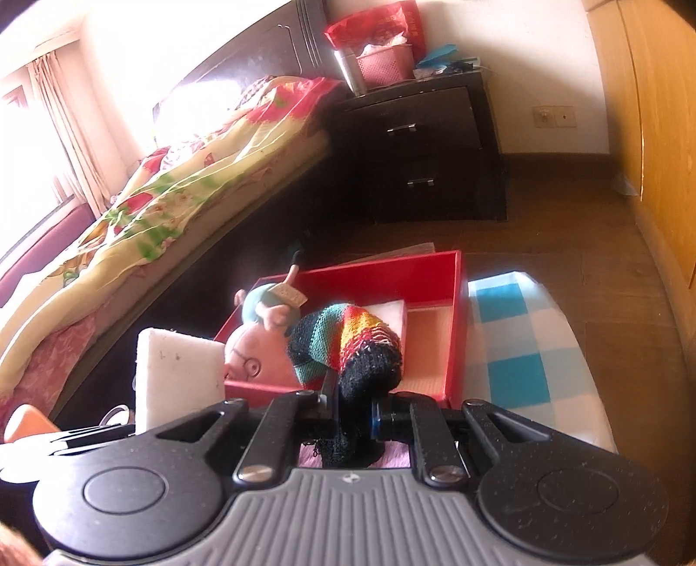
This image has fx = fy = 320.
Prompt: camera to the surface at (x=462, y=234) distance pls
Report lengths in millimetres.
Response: I'd estimate 962 millimetres.

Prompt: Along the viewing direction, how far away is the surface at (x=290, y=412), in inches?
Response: 3.3 inches, roughly.

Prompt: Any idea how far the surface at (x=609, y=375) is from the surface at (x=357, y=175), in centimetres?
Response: About 95.8 centimetres.

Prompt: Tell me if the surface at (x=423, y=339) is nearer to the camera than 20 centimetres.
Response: No

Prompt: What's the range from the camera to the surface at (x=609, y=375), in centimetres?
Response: The depth is 45.4 centimetres.

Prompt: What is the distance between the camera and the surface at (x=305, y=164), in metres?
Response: I'd estimate 0.934 metres.

